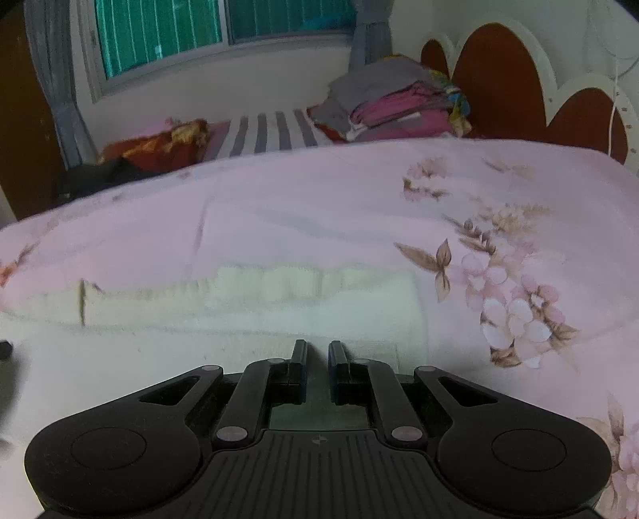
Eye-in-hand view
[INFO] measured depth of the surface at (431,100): 98.7 centimetres
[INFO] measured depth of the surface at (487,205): 27.3 centimetres
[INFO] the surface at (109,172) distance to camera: 83.2 centimetres
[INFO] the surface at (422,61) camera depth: 135.0 centimetres
